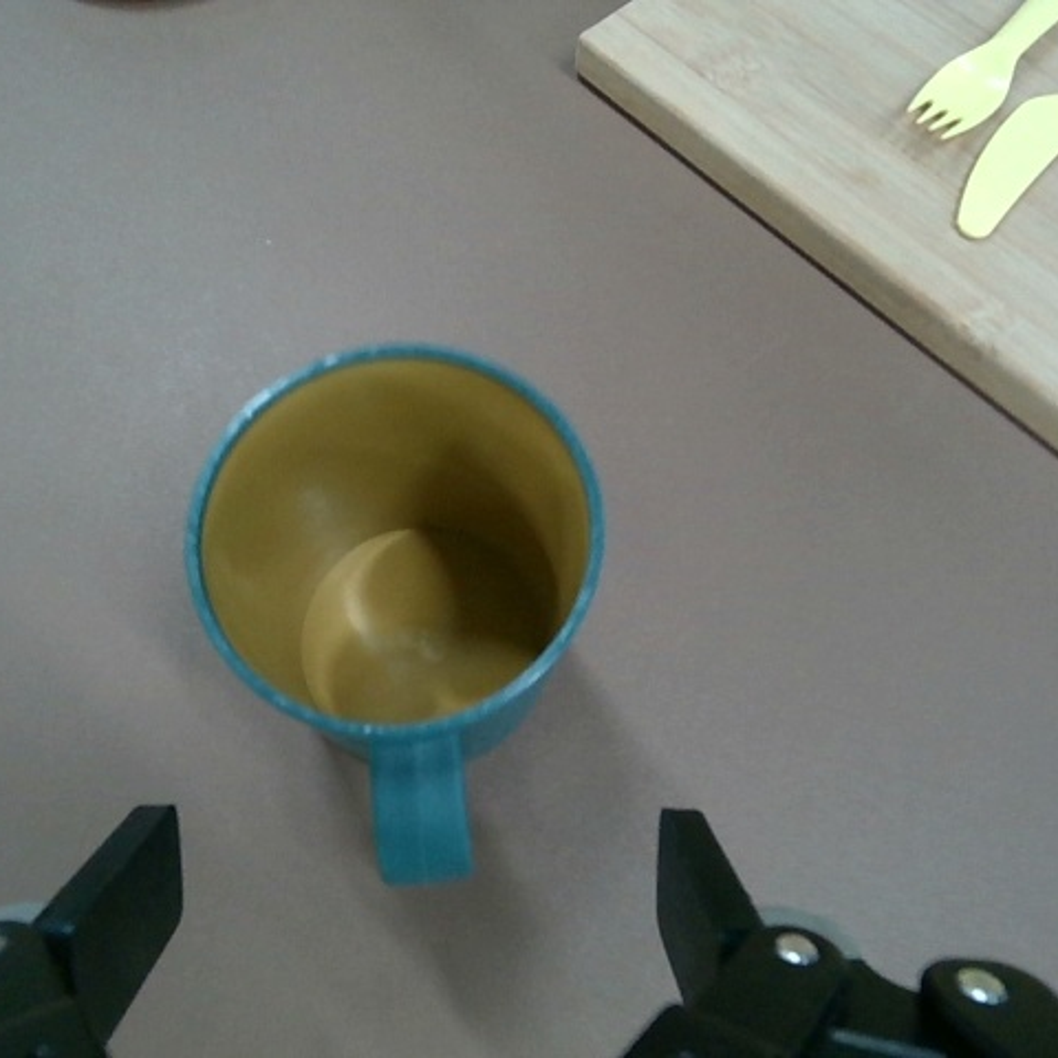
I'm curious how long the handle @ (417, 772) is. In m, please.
0.027 meters.
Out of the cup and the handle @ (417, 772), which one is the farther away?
The cup is more distant.
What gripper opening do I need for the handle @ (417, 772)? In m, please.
I'd put it at 0.017 meters.
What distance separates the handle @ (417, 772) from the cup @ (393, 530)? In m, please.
Approximately 0.116 meters.
